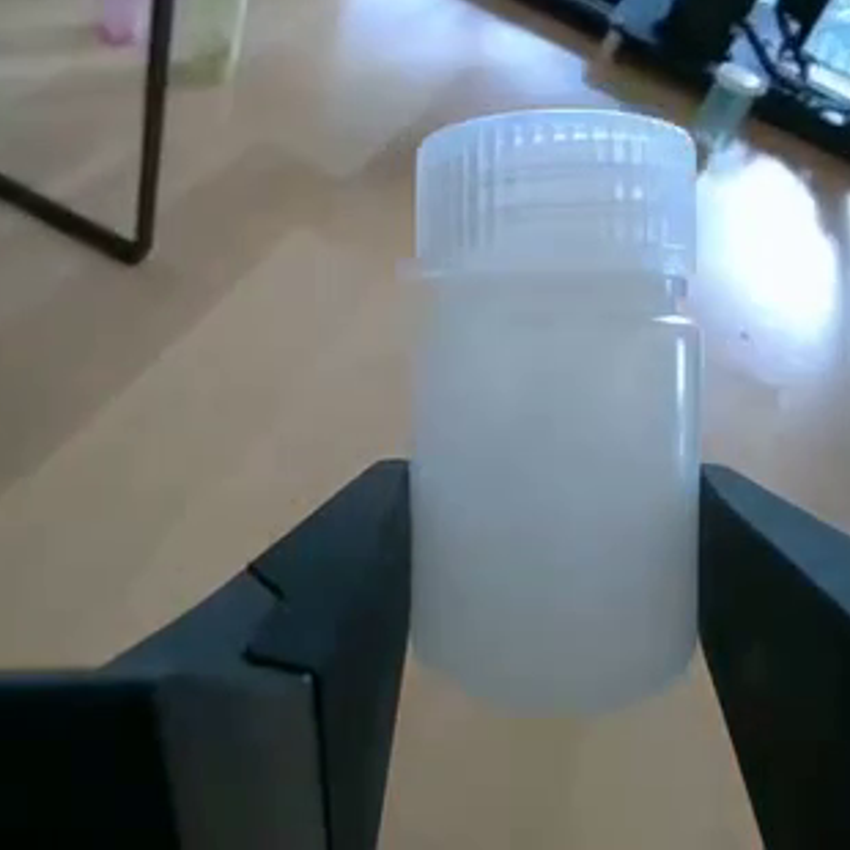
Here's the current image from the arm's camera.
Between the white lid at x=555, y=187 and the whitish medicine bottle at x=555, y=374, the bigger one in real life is the whitish medicine bottle.
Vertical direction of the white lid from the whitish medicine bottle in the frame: up
